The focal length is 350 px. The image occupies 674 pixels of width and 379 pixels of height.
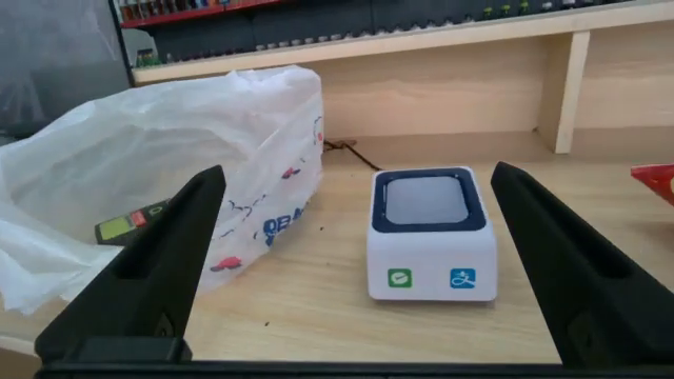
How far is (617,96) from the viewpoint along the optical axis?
497mm

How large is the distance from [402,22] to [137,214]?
1.778 metres

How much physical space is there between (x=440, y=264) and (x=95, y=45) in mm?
672

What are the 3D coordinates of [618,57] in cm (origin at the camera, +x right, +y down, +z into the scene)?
(38.6, -18.0, 47.2)

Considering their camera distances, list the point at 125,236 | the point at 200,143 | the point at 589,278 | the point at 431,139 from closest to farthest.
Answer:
the point at 589,278
the point at 125,236
the point at 200,143
the point at 431,139

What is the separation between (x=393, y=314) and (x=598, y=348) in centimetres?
20.9

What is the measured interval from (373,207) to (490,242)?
9.3cm

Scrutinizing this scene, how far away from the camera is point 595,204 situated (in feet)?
1.179

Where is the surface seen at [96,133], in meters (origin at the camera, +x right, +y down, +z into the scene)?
(-0.242, -0.056, 0.347)

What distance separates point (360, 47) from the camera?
497 mm

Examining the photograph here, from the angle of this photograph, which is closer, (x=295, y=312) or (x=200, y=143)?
(x=295, y=312)

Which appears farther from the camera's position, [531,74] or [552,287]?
[531,74]

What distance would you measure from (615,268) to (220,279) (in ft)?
0.995

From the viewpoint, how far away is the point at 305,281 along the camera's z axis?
31.6 cm

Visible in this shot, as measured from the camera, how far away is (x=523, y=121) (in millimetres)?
563

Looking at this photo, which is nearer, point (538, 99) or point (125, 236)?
point (125, 236)

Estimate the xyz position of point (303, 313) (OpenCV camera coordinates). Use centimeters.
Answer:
(-2.7, 10.2, 28.5)

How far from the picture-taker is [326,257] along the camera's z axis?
1.117 feet

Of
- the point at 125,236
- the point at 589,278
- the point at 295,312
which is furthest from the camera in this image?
the point at 125,236

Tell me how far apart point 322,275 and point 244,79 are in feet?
0.969

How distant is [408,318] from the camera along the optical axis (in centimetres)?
26.5

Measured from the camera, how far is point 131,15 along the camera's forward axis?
1.838m

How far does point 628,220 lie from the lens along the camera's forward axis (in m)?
0.330
